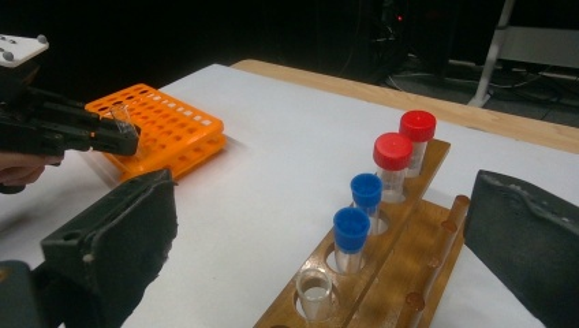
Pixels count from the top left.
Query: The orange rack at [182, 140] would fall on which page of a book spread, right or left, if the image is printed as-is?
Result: left
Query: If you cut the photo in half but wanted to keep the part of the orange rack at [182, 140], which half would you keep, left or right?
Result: left
